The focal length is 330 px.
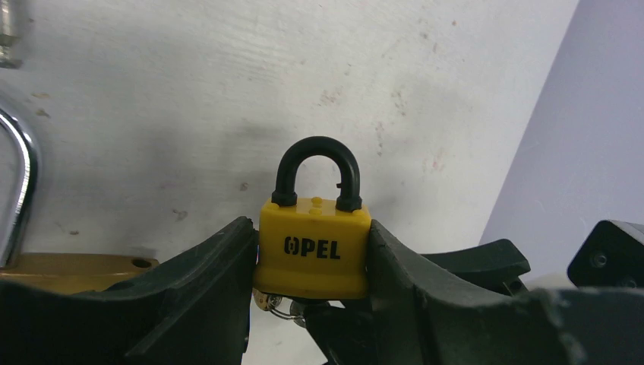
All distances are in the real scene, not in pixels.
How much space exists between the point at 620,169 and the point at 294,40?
1.759 feet

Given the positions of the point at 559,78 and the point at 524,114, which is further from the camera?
the point at 559,78

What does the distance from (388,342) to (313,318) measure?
5.2 cm

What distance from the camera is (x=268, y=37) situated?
0.538 feet

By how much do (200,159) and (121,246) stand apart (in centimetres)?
5.5

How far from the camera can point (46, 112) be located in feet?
0.383

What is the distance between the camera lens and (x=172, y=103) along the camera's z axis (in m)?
0.145

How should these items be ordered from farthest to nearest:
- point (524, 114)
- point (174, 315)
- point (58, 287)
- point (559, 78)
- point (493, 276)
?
point (559, 78) → point (524, 114) → point (493, 276) → point (58, 287) → point (174, 315)

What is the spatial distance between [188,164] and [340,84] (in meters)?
0.106

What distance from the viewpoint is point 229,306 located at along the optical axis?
108 millimetres

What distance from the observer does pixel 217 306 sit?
95 mm

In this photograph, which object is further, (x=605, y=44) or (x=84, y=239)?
(x=605, y=44)

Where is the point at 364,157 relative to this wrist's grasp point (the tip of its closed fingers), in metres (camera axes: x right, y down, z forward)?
(0.039, -0.039, 0.104)

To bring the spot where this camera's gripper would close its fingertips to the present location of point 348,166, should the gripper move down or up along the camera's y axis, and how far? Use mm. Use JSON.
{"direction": "up", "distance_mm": 25}

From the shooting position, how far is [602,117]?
0.481m

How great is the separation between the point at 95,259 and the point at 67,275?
0.64 inches

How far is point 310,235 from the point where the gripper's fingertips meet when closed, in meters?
0.025

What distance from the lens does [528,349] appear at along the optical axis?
37 mm

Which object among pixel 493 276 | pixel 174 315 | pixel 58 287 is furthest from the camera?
pixel 493 276

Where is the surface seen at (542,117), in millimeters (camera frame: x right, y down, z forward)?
(363, -113, 532)

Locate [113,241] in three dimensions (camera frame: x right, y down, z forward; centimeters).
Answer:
(-9.5, 2.5, 14.9)

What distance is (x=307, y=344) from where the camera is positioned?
0.298 metres

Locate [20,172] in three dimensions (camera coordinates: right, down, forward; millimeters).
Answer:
(-109, -5, 118)

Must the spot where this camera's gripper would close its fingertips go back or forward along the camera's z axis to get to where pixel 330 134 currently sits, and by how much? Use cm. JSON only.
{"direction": "forward", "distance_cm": 7.0}

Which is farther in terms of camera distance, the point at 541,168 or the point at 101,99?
the point at 541,168

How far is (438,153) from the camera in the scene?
0.335m

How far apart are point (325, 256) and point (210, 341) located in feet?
0.167
